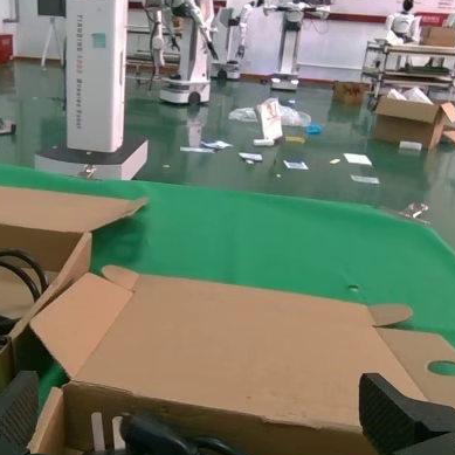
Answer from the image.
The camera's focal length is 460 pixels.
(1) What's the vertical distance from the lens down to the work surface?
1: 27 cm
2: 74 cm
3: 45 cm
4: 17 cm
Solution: 1
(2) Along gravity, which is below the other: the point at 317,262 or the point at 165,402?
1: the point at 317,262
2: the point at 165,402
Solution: 1
